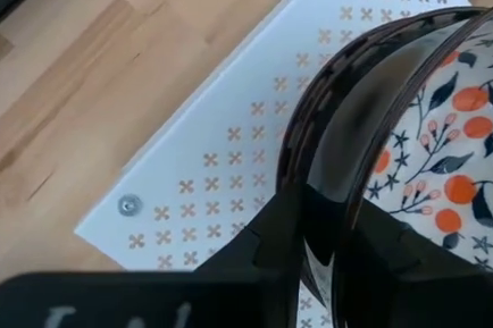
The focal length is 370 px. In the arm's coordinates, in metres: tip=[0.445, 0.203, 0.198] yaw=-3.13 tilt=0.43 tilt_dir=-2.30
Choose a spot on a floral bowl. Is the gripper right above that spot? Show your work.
Floral bowl: pixel (482, 124)
Going straight down, the gripper lands at: (261, 172)
Error right in the image ≈ 0.083 m
Error up in the image ≈ 0.023 m
Image right, in the arm's axes = (cos(yaw), sin(yaw)) = (cos(-3.13), sin(-3.13)) = (-1.000, -0.012)
Image up, in the arm's axes = (-sin(yaw), cos(yaw)) = (0.012, -1.000)
Move = error right × image right + error up × image up = 0.083 × (-1.000, -0.012) + 0.023 × (0.012, -1.000) = (-0.083, -0.024) m
New position = tip + move = (0.445, 0.203) + (-0.083, -0.024) = (0.362, 0.179) m
Distance to move = √((-0.083)² + (-0.024)²) = 0.086 m
Lined up (within 0.02 m)? 0.086 ≥ 0.02, so no
